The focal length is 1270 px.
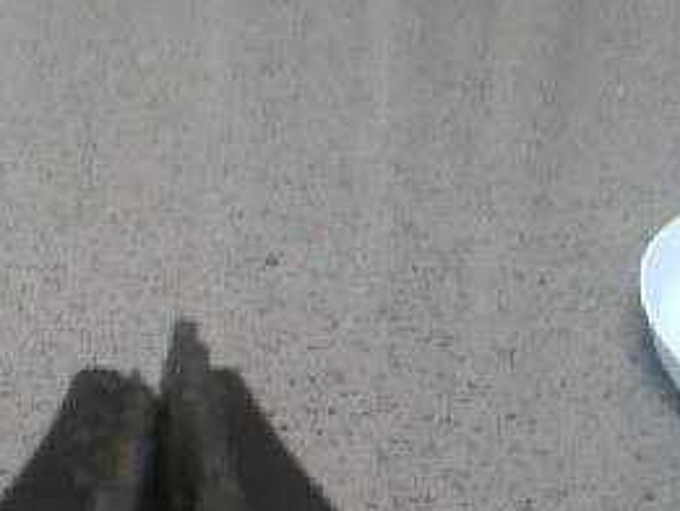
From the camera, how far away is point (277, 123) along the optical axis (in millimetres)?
586

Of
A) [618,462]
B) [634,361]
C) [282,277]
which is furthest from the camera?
[282,277]

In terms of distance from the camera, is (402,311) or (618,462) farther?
(402,311)

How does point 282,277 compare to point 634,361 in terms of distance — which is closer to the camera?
point 634,361

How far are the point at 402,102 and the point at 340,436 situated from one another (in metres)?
0.25

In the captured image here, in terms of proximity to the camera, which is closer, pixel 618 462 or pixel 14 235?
pixel 618 462

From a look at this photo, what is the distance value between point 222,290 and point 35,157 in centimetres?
13.2

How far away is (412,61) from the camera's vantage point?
2.165ft

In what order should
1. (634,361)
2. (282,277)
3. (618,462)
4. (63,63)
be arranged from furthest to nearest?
(63,63), (282,277), (634,361), (618,462)

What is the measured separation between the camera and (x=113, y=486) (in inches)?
3.73

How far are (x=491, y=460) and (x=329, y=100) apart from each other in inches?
10.31

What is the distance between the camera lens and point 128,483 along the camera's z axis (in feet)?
0.32

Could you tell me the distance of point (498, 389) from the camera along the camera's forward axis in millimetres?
423

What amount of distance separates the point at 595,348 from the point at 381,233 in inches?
3.82

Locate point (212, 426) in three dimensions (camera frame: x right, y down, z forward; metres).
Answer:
(-0.010, 0.014, 0.105)

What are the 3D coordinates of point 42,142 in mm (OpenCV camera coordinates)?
(-132, -50, 556)

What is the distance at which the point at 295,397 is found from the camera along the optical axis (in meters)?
0.41

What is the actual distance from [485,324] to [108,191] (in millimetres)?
166

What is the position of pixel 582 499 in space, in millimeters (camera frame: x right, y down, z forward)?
(67, 68, 382)

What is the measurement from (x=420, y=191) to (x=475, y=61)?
0.15 m

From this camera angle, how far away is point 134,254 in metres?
0.48

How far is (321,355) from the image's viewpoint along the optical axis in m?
0.43

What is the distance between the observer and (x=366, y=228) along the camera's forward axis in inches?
19.90
